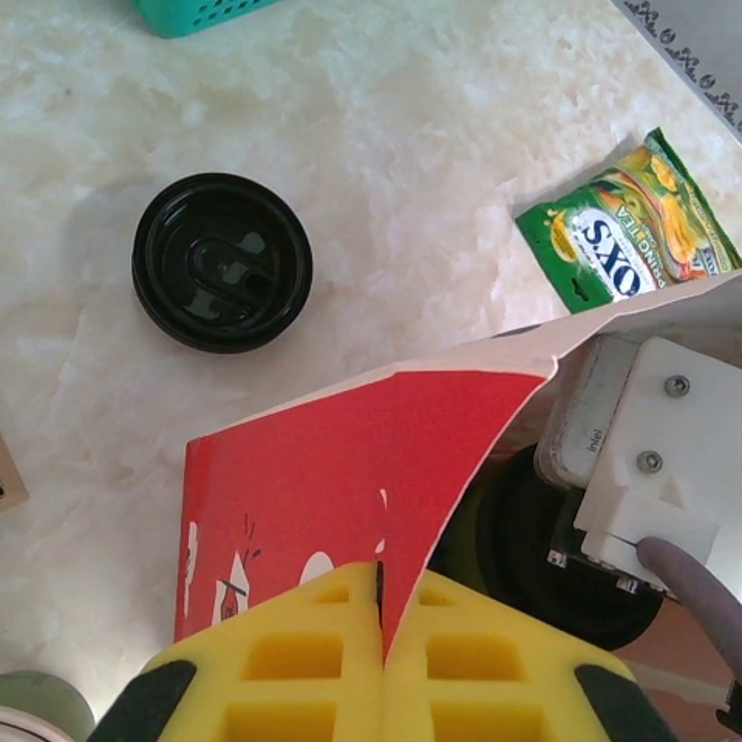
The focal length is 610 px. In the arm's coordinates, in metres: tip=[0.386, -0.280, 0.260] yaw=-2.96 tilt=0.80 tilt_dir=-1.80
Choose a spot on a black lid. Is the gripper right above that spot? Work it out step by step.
Black lid: pixel (221, 248)
Where the gripper would land: (205, 554)
Offset right in the picture ≈ -0.008 m, after correcting for the viewing angle (in raw pixels, the point is right of the landing spot)
Offset up in the picture ≈ 0.157 m
Picture right, in the arm's axes = (cos(yaw), sin(yaw)) = (cos(-2.96), sin(-2.96)) = (-0.984, -0.181)
Picture up, in the arm's axes = (-sin(yaw), cos(yaw)) = (0.181, -0.984)
Move = offset right × picture right + offset up × picture up = -0.008 × (-0.984, -0.181) + 0.157 × (0.181, -0.984) = (0.036, -0.153) m
Target = tip + move = (0.386, -0.280) + (0.036, -0.153) = (0.422, -0.433) m
Distance to move = √(0.036² + (-0.153)²) = 0.157 m
Lined up (within 0.02 m)? 0.157 ≥ 0.02, so no
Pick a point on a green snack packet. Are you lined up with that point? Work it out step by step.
Green snack packet: pixel (636, 231)
Where the gripper would land: (205, 554)
Offset right in the picture ≈ 0.270 m
Offset up in the picture ≈ 0.219 m
Picture right, in the arm's axes = (cos(yaw), sin(yaw)) = (cos(-2.96), sin(-2.96)) = (-0.984, -0.181)
Picture up, in the arm's axes = (-sin(yaw), cos(yaw)) = (0.181, -0.984)
Move = offset right × picture right + offset up × picture up = 0.270 × (-0.984, -0.181) + 0.219 × (0.181, -0.984) = (-0.226, -0.264) m
Target = tip + move = (0.386, -0.280) + (-0.226, -0.264) = (0.160, -0.544) m
Distance to move = √((-0.226)² + (-0.264)²) = 0.348 m
Lined up (within 0.02 m)? 0.348 ≥ 0.02, so no
